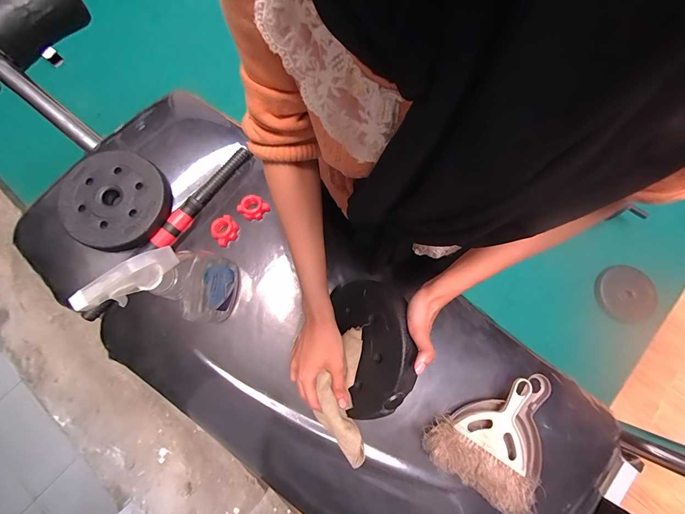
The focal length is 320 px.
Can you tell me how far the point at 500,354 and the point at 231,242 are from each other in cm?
49.0

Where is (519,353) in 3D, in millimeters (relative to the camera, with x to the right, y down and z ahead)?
(312, 170, 559)

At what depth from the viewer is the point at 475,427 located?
1.556 feet

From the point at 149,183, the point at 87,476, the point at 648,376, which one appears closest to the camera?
the point at 149,183

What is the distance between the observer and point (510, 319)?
1.18 metres

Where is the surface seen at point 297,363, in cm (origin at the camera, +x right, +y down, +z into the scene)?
(-5.8, 13.4, 40.2)

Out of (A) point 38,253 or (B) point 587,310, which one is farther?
(B) point 587,310

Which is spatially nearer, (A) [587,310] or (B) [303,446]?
(B) [303,446]

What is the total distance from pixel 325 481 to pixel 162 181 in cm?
55.9

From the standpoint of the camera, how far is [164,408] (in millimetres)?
1009

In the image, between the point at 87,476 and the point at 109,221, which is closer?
the point at 109,221

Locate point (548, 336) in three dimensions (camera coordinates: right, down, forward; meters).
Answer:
(0.753, 0.291, 1.164)

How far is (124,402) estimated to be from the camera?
1.00 metres

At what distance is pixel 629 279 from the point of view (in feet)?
3.87

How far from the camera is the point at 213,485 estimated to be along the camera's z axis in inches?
38.47

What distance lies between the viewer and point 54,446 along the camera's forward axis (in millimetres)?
1230

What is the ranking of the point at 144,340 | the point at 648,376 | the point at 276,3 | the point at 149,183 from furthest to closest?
1. the point at 648,376
2. the point at 149,183
3. the point at 144,340
4. the point at 276,3

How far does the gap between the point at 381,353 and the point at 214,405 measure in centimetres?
30.0

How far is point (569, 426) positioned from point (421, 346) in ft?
1.34

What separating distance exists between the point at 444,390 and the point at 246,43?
1.694 feet

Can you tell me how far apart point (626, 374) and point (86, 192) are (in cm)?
165.7

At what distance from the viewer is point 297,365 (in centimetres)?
40.2

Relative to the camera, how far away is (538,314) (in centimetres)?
120.4
